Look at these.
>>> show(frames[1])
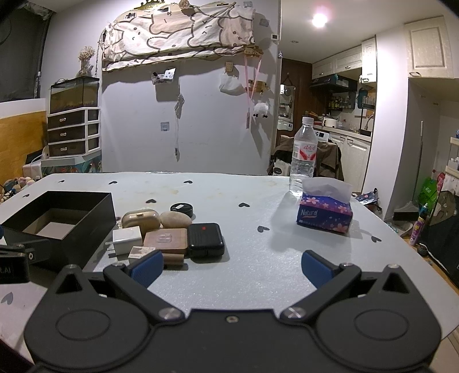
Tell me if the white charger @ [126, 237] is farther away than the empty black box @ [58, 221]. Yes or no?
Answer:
no
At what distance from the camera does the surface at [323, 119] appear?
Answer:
about 278.7 cm
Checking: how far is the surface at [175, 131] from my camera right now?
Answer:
about 121.6 cm
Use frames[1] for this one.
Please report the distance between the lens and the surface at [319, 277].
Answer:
about 9.8 cm
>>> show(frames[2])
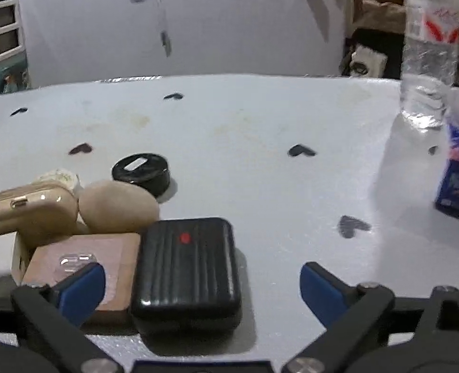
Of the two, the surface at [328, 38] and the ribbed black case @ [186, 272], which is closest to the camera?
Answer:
the ribbed black case @ [186, 272]
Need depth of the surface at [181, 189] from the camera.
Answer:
about 28.9 cm
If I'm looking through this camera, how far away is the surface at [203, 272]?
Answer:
about 18.4 cm
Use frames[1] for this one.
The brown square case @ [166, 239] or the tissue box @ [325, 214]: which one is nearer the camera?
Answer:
the brown square case
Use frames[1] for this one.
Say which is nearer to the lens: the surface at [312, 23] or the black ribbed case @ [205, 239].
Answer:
the black ribbed case @ [205, 239]
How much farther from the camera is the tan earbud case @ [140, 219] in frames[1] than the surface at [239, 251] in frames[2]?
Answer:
12.2 cm
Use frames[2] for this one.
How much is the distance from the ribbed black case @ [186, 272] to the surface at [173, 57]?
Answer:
about 102.6 cm
